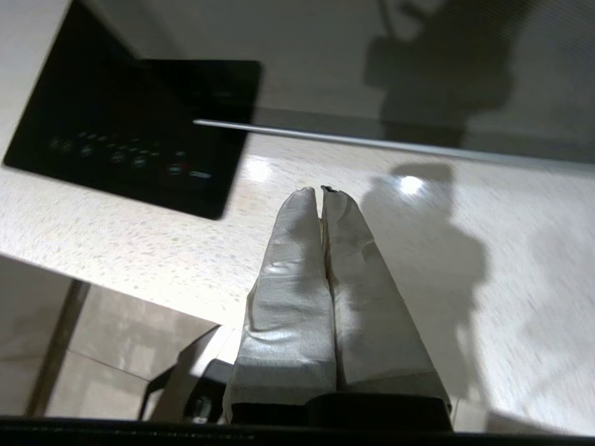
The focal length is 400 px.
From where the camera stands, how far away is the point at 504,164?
0.36 metres

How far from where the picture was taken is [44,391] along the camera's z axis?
4.031ft

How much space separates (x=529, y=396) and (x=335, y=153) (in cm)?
26.2

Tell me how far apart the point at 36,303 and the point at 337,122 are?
3.813 feet

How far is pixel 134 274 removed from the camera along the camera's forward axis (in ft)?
1.35

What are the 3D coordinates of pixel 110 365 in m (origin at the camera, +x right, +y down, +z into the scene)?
(-0.610, 0.464, 1.261)

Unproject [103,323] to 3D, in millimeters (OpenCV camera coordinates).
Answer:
(-643, 334, 1287)

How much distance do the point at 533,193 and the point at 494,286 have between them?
88 millimetres

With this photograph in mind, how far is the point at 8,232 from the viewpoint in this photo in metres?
0.46

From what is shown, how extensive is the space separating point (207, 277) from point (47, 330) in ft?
3.58

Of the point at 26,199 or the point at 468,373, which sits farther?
the point at 26,199

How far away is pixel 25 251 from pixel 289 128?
340 millimetres

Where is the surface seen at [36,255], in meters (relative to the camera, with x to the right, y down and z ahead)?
(-0.303, 0.038, 0.445)

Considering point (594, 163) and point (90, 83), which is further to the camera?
point (90, 83)

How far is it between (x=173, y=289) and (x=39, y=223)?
19.8cm

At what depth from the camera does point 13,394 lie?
1.12 meters

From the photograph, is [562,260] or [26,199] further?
[26,199]

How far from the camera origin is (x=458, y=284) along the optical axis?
347 millimetres

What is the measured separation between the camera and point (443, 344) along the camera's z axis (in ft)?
1.11

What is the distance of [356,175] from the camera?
385mm

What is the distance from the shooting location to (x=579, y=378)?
31.5 centimetres
